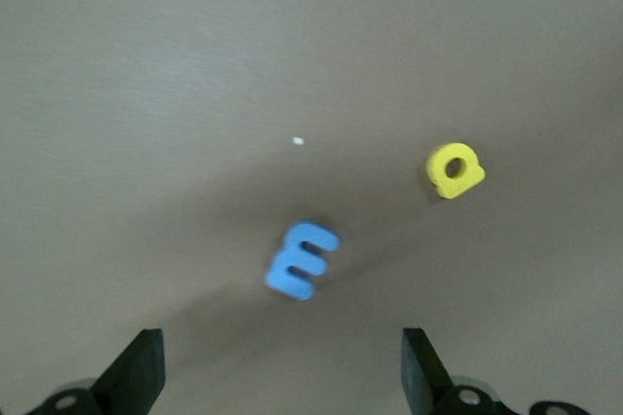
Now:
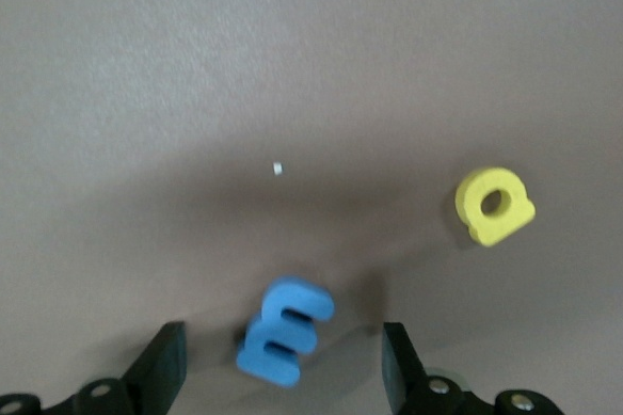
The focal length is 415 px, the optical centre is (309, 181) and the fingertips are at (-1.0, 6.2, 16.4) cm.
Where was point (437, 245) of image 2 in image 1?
[414, 199]
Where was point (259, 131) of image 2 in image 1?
[285, 114]
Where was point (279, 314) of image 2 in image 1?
[298, 245]
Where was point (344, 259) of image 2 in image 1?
[345, 207]
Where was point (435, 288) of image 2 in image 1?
[412, 231]
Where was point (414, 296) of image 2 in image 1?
[397, 236]
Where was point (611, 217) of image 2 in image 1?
[542, 178]
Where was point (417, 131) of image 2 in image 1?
[399, 116]
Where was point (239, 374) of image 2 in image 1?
[266, 291]
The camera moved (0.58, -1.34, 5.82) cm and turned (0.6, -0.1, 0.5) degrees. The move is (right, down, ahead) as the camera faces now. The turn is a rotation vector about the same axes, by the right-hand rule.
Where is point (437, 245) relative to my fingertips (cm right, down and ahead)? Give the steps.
Same point in image 1: (414, 199)
Lens distortion: small
With the camera's turn undone = (414, 199) rotated by (-0.6, 0.1, -0.5) degrees = (415, 202)
Disparity in y = 202 − 245 = -43 px
Pixels from centre = 202 − 181 = 21 px
Depth = (focal length × move down − pixels from centre × move ahead) ÷ disparity = (415 × (-1.34) − 21 × 5.82) ÷ (-43) = (-556.1 − 122.22) ÷ (-43) = -678.32 ÷ (-43) = 15.8 cm
Right of the camera = (x − centre x) × depth ÷ focal length = (437 − 309) × 15.8 ÷ 415 = 4.9 cm
Down from the camera = (y − centre y) × depth ÷ focal length = (245 − 181) × 15.8 ÷ 415 = 2.4 cm
From the fingertips = (right, down, depth) − fingertips = (4.9, 2.4, 15.8) − (-1.0, 6.2, 16.4) = (5.9, -3.8, -0.6) cm
If I closed now, would that point be between the fingertips? no
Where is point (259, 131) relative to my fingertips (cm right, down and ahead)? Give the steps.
Same point in image 1: (285, 114)
Lens distortion: small
With the camera's turn undone = (285, 114) rotated by (-0.6, 0.1, -0.5) degrees = (285, 119)
Disparity in x = 285 − 259 = 26 px
Pixels from centre = 285 − 309 = -24 px
Depth = (focal length × move right − pixels from centre × move ahead) ÷ disparity = (415 × 0.58 − (-24) × 5.82) ÷ 26 = (240.7 − (-139.68)) ÷ 26 = 380.38 ÷ 26 = 14.6 cm
Right of the camera = (x − centre x) × depth ÷ focal length = (259 − 309) × 14.6 ÷ 415 = -1.8 cm
Down from the camera = (y − centre y) × depth ÷ focal length = (131 − 181) × 14.6 ÷ 415 = -1.8 cm
From the fingertips = (right, down, depth) − fingertips = (-1.8, -1.8, 14.6) − (-1.0, 6.2, 16.4) = (-0.8, -8.0, -1.8) cm
If I closed now, would that point be between the fingertips? no
